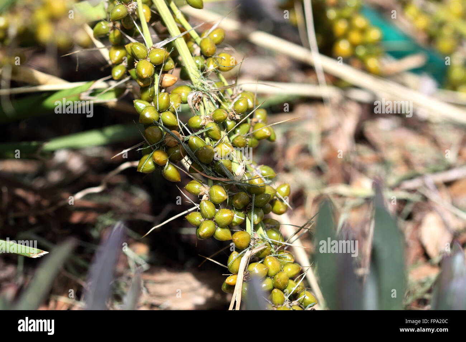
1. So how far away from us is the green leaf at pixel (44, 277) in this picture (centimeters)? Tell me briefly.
23.7 centimetres from the camera.
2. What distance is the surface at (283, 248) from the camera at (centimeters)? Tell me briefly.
Somewhere near 28.6 centimetres.
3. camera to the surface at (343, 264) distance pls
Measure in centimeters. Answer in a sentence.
The camera is 24.2 centimetres from the surface at (343, 264).
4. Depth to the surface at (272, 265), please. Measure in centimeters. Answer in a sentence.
Its depth is about 26.9 centimetres.
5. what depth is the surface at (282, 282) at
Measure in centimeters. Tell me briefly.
Roughly 26.8 centimetres from the viewpoint.
